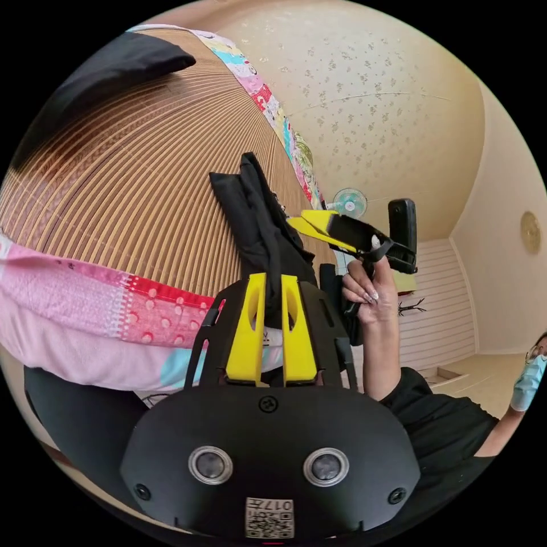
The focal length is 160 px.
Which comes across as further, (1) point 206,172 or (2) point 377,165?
(2) point 377,165

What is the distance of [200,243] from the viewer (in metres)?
0.234

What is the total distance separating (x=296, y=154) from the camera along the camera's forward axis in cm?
124.1

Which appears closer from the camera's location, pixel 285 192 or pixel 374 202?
pixel 285 192

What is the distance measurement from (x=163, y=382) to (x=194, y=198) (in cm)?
28.0

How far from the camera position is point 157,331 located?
144 millimetres

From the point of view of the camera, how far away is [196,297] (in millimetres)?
207

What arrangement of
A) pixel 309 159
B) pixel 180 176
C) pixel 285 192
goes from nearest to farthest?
pixel 180 176, pixel 285 192, pixel 309 159

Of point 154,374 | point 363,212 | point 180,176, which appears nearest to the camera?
point 154,374

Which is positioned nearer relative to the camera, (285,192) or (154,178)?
(154,178)

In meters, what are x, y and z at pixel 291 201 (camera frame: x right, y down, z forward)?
(0.071, -0.390, 0.745)

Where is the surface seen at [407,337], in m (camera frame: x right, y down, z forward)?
(2.828, 1.232, 2.683)

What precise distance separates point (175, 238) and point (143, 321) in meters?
0.119

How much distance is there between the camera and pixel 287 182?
74.5 cm

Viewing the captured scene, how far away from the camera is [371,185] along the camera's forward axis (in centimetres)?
200.3

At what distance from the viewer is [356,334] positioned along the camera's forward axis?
85.7 centimetres

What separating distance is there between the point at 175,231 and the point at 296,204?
2.469 feet

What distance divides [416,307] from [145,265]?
411.8cm

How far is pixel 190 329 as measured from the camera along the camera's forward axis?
7.13 inches

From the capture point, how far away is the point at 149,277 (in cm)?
15.4

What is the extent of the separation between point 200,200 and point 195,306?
0.181 metres

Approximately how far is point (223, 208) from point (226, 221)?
0.097ft

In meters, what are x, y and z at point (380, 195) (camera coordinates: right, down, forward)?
(1.746, -1.427, 2.165)
